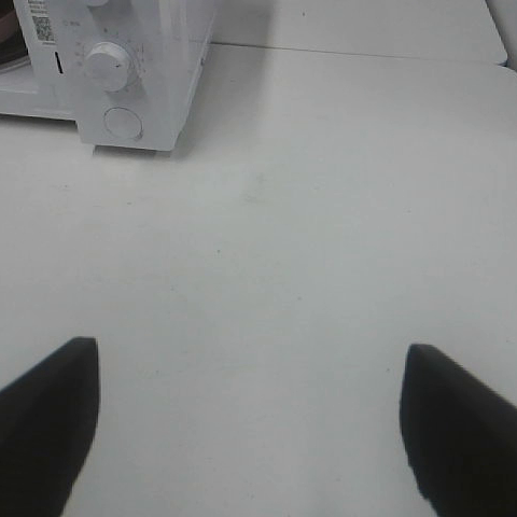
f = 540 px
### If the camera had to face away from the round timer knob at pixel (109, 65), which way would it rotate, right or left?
right

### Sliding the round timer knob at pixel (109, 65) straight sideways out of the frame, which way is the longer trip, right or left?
right

